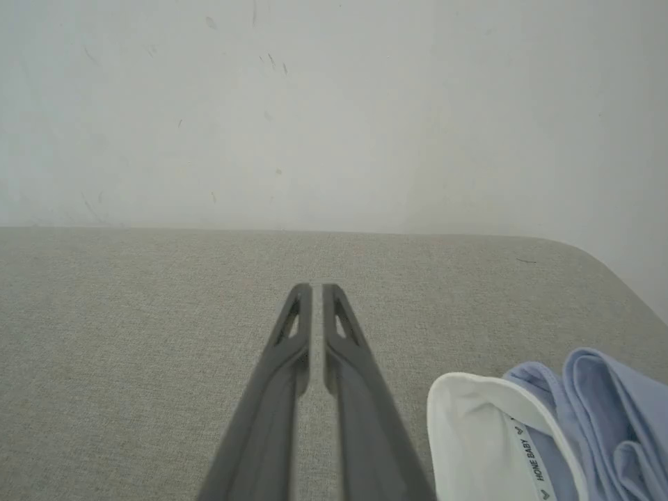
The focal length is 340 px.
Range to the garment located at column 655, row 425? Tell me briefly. About 15.9 cm.
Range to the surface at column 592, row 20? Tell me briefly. About 43.6 cm.
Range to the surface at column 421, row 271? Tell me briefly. About 38.6 cm.
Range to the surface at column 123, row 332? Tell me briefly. About 29.5 cm.
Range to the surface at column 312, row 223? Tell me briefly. About 62.2 cm.
